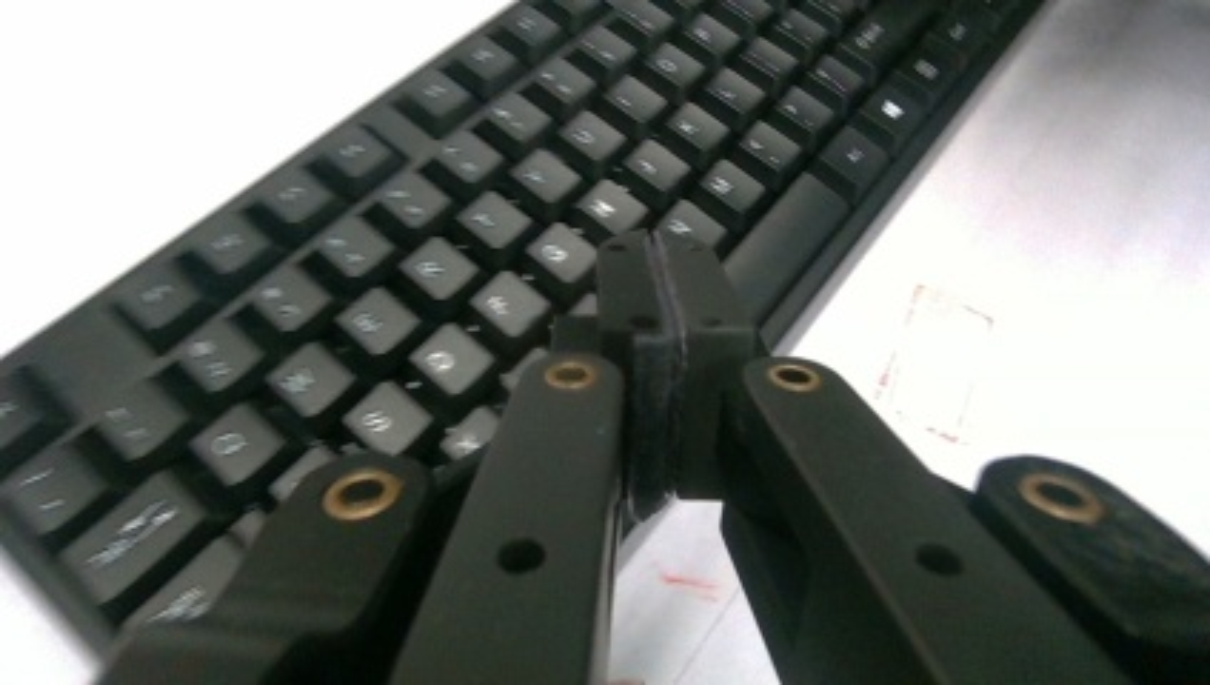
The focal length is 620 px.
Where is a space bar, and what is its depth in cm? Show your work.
Pixel: (766, 264)
Edges: (757, 224), (806, 265)
Size in the image = √((806 − 757)² + (265 − 224)²) = 64 px
Actual size ≈ 1.6 cm
Depth = focal length × actual size / size in the image = 620 × 1.6 / 64 = 15.5 cm
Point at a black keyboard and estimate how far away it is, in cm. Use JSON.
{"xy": [329, 326], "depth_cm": 14.3}
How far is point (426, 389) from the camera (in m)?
0.138
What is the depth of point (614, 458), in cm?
6.7
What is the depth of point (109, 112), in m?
0.184
